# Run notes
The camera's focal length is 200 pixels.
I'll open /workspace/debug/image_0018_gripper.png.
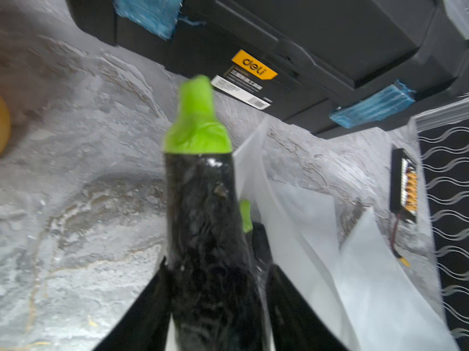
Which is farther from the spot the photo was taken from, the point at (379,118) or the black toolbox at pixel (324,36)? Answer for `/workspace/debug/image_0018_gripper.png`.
the point at (379,118)
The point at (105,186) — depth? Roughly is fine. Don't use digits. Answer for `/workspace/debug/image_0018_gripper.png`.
eighteen centimetres
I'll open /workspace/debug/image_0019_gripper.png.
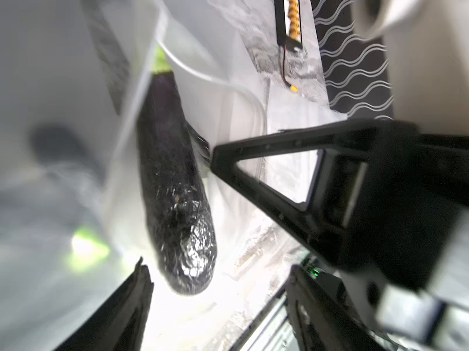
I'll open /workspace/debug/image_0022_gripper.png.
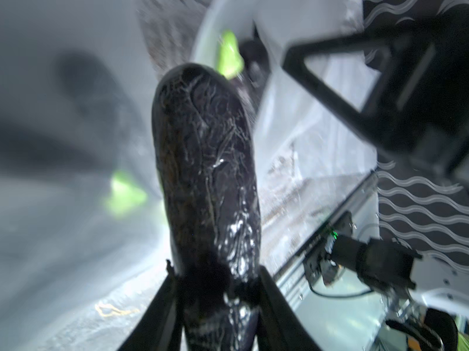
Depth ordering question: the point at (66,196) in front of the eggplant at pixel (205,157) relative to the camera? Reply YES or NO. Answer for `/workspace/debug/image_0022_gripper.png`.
NO
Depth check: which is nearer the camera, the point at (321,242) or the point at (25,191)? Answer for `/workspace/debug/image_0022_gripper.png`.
the point at (25,191)
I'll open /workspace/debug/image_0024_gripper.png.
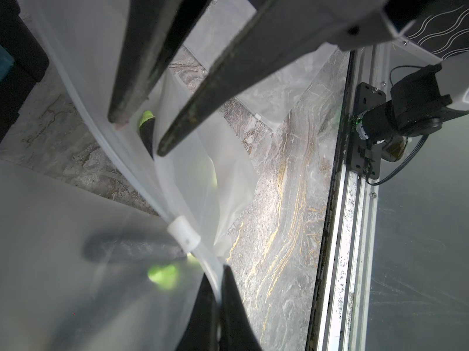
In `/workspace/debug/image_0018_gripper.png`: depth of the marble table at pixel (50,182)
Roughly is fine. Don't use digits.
sixteen centimetres
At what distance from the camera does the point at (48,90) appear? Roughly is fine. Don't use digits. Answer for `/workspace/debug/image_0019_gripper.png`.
seventeen centimetres
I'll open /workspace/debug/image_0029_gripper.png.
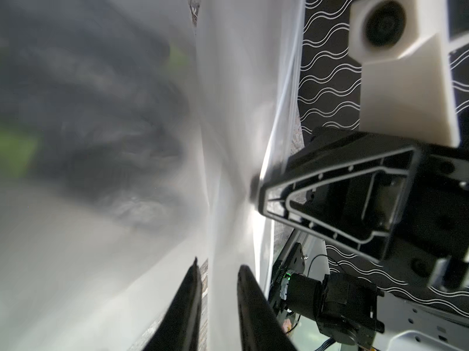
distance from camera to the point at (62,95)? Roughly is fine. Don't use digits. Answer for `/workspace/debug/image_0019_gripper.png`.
eighteen centimetres
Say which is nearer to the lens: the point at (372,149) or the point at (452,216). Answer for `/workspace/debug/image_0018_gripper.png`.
the point at (372,149)
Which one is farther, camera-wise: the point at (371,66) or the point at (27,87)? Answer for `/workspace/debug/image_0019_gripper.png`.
the point at (371,66)
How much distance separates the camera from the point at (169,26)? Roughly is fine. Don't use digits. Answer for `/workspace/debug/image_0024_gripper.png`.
six centimetres
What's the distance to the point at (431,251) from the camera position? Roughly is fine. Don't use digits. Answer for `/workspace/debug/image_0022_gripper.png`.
sixty-one centimetres
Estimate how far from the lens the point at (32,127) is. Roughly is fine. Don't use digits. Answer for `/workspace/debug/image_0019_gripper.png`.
seventeen centimetres
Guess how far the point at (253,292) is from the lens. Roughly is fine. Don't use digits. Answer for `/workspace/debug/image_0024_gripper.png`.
thirty-two centimetres
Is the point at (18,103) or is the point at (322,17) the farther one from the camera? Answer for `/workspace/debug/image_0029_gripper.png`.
the point at (322,17)
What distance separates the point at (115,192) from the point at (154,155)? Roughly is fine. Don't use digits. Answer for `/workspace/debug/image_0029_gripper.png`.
five centimetres
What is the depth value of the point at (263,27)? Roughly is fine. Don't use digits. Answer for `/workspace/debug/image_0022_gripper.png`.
twenty-seven centimetres
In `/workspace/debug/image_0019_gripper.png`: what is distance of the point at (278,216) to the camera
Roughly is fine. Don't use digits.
twelve centimetres
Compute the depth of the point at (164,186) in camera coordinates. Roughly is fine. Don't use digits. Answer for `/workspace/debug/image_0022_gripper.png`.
eight centimetres
